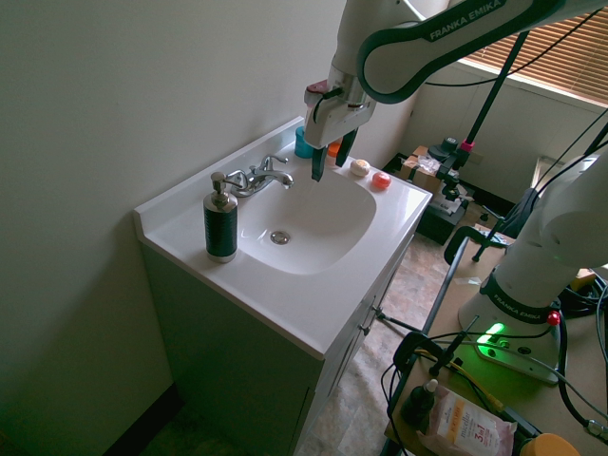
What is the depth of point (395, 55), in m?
0.504
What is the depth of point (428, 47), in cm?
48.8
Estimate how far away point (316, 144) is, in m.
0.678
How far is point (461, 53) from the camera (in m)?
0.480
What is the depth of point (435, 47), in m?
0.486
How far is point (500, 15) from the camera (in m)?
0.445
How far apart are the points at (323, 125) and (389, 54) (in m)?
0.179
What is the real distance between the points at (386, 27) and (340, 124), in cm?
17.8
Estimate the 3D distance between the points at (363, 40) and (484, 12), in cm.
19.6
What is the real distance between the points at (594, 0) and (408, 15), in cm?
23.1
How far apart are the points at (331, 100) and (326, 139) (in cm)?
6.9
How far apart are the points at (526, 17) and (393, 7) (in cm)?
20.3
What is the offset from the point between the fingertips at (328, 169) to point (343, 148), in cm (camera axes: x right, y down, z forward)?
3.3, -4.5, 0.0
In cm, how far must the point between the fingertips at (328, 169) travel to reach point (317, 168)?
5.8
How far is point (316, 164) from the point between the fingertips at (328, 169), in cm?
6.3
